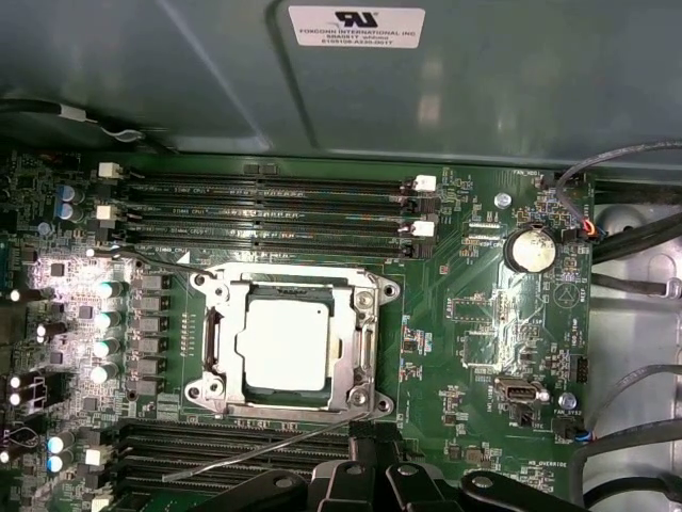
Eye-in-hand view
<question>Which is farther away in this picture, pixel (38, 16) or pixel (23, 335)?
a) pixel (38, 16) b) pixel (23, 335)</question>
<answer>b) pixel (23, 335)</answer>
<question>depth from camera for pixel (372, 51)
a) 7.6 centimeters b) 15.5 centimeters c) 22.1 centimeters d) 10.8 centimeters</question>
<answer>d) 10.8 centimeters</answer>
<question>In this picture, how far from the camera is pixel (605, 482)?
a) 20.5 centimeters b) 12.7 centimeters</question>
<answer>a) 20.5 centimeters</answer>
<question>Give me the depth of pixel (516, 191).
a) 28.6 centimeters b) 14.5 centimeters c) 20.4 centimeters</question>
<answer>c) 20.4 centimeters</answer>
